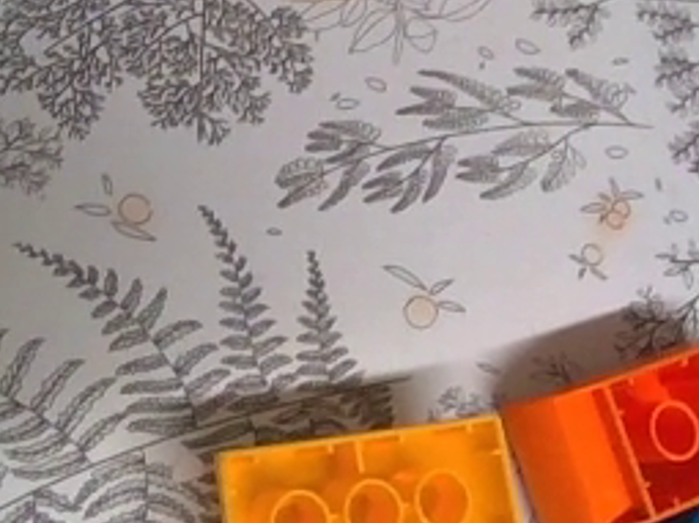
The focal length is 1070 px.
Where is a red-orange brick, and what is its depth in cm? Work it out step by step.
Pixel: (640, 434)
Endpoints: (616, 375), (663, 518)
Span in the image = sqrt((663 - 616)^2 + (518 - 375)^2) = 151 px
Real span: about 3.2 cm
Distance = focal length * real span / span in the image = 1070 * 3.2 / 151 = 22.7 cm
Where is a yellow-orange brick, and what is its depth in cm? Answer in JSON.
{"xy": [371, 516], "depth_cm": 22.3}
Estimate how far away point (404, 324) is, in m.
0.255
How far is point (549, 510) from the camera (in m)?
0.242
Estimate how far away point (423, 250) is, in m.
0.263
